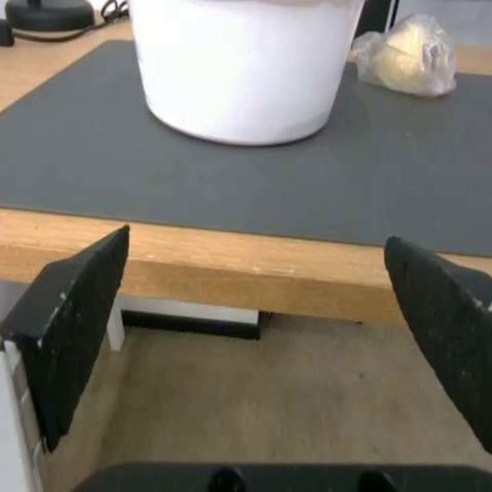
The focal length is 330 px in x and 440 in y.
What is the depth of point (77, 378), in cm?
8.9
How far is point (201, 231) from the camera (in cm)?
19.7
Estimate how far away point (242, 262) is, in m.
0.183
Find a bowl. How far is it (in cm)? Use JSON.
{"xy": [244, 68], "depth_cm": 23.6}
